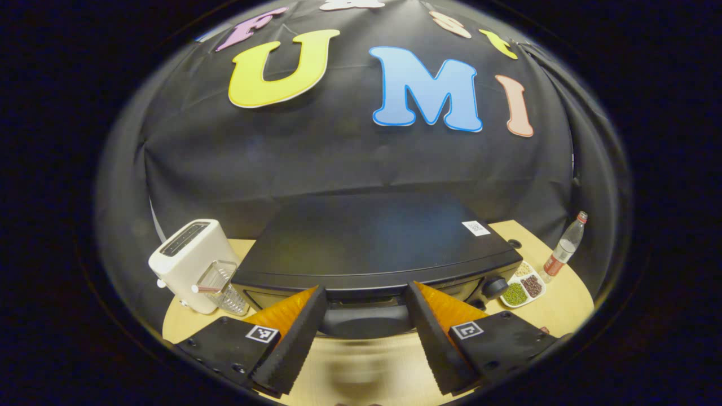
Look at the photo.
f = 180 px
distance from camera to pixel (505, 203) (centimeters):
53.9
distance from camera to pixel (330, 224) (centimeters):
24.2
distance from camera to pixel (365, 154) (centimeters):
43.9
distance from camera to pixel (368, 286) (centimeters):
14.0
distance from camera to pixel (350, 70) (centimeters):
33.0
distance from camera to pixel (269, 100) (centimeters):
34.3
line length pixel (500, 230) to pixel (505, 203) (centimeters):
13.6
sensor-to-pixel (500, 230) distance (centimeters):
49.4
